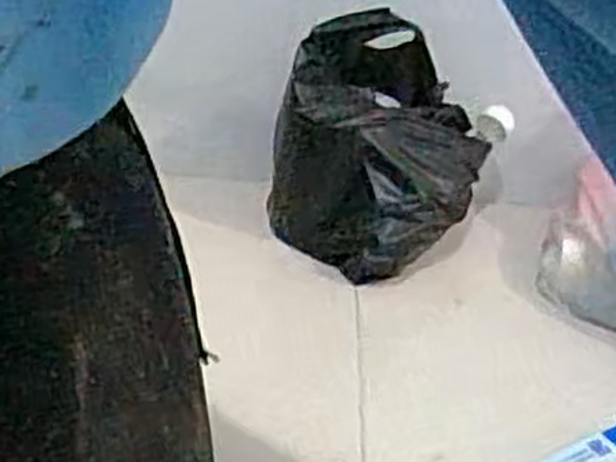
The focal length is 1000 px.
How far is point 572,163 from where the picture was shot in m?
0.89

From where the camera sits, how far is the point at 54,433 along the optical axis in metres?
0.47

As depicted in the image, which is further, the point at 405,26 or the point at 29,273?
the point at 405,26

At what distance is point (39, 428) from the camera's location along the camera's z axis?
0.47 m

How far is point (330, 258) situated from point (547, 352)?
196 mm

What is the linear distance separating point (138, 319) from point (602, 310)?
44.8 centimetres

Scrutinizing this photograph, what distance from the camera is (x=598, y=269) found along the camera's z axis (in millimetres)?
812

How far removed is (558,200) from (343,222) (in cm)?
20.0

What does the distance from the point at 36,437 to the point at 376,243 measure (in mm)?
440

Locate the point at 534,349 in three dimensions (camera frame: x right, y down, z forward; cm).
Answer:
(18.7, 9.8, 84.3)

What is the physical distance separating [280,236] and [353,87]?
0.15 metres

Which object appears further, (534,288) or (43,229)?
(534,288)

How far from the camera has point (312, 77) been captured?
87.4cm

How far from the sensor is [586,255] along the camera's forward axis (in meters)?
0.82

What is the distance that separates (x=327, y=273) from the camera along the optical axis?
86.0 centimetres

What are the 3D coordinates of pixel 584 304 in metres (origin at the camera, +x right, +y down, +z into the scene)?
(0.222, 0.058, 0.814)

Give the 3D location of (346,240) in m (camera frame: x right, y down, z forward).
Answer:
(0.033, 0.008, 0.863)

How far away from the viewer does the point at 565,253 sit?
2.767 feet

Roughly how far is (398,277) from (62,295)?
47.2cm

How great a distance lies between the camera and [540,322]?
86.3 cm

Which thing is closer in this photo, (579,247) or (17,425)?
(17,425)
